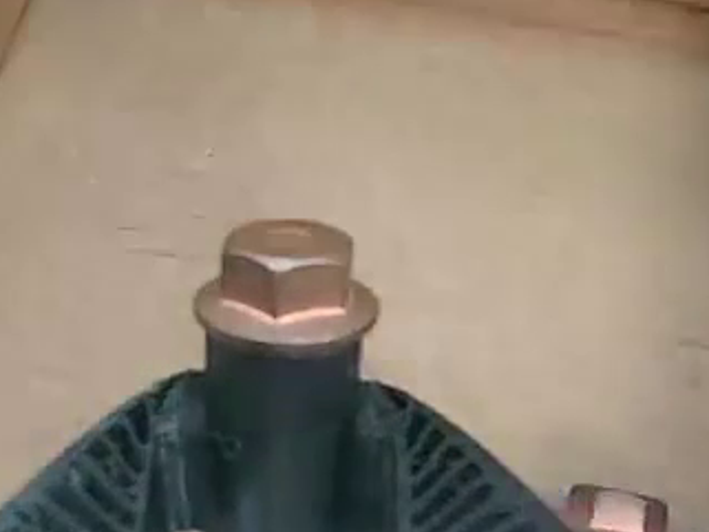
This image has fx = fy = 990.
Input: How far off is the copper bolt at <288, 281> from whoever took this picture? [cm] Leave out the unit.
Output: 11.2
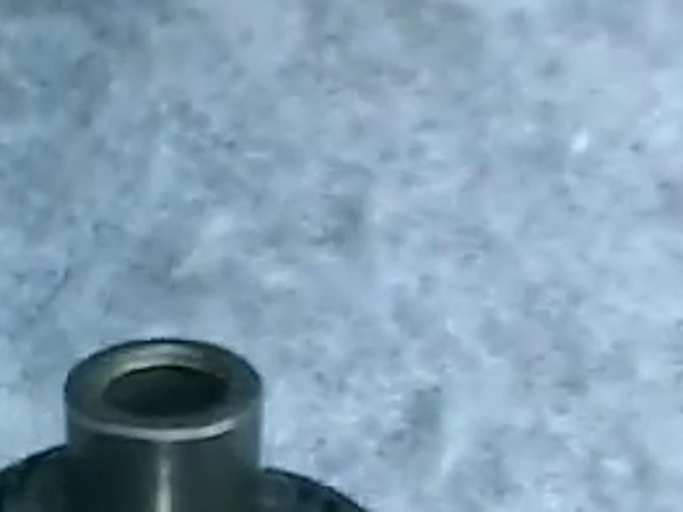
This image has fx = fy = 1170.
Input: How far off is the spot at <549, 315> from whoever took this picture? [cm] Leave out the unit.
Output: 15.3
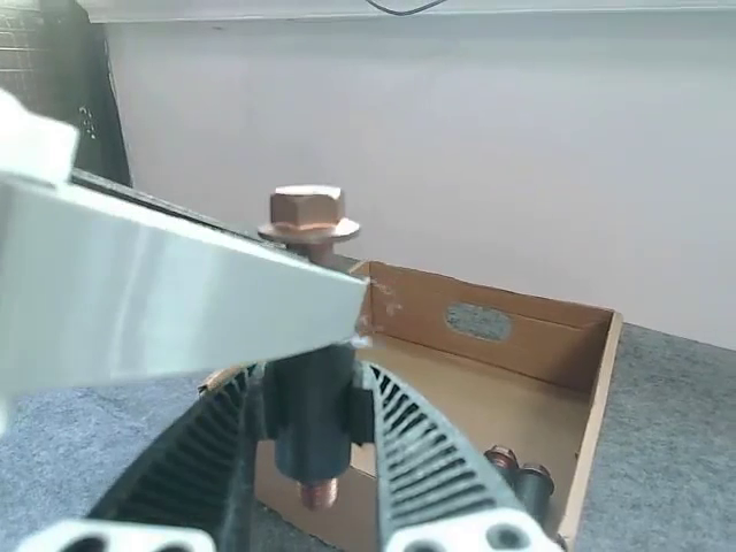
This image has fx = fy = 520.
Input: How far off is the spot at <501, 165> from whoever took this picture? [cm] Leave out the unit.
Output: 43.3
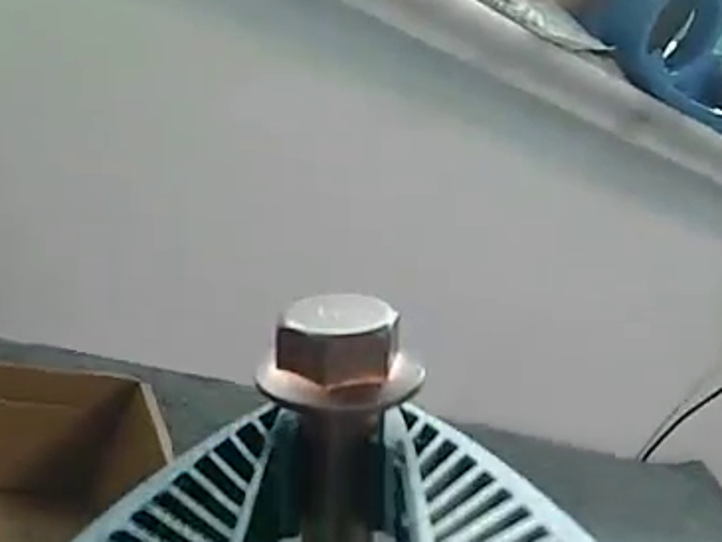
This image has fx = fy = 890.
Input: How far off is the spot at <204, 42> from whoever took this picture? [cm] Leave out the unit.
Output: 41.9
